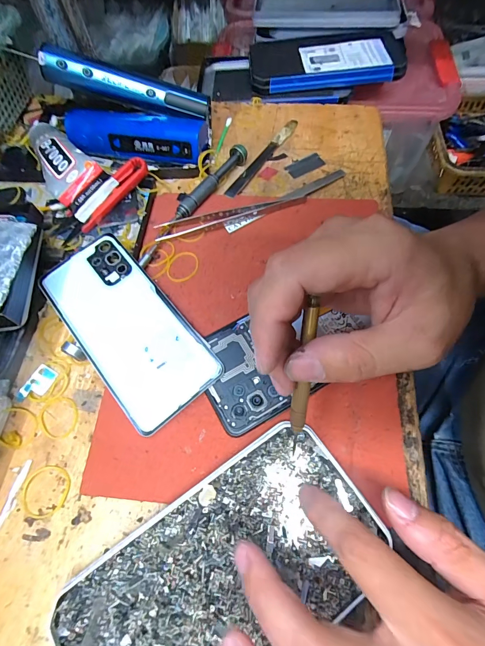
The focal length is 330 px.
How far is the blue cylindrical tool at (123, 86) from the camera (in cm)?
31.8
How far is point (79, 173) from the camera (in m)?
0.275
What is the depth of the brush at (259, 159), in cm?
33.2
